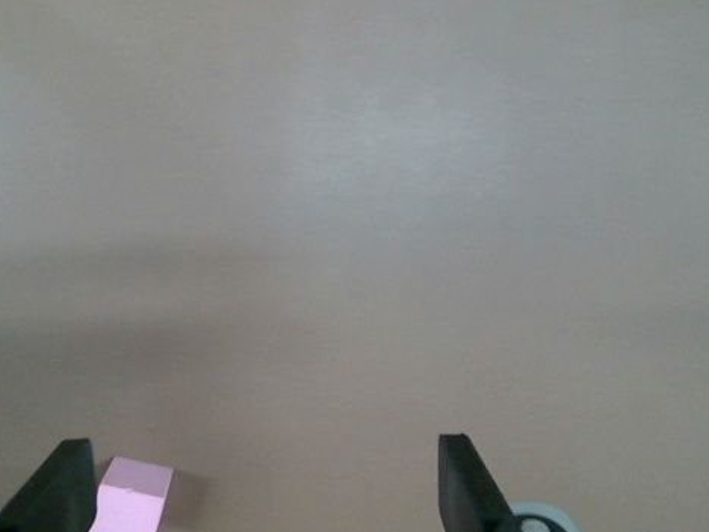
Operator: Camera-to-surface at (389, 371) range? Measure in millimeters. Tell me briefly.
Robot: 626 mm.
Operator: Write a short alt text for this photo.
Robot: A robot gripper's dark fingers and a pink block show at the bottom of a mostly bare, greyish-beige surface.
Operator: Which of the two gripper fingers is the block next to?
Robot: The block is next to the left finger.
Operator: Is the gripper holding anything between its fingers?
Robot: No, its fingers are wide apart and nothing is gripped between them.
Operator: What's the depth to the loose pink block @ (130, 505)? Measure in millimeters. Answer in a sentence.
Robot: Its depth is about 552 mm.
Operator: I'd like the distance from the camera to the surface at (148, 380). Measure in millimeters. Tell me briefly.
Robot: Close to 598 mm.
Operator: How much farther off is the surface at (366, 464) than the surface at (531, 528)? Measure in millimeters. Tell me briefly.
Robot: Just about 528 mm.
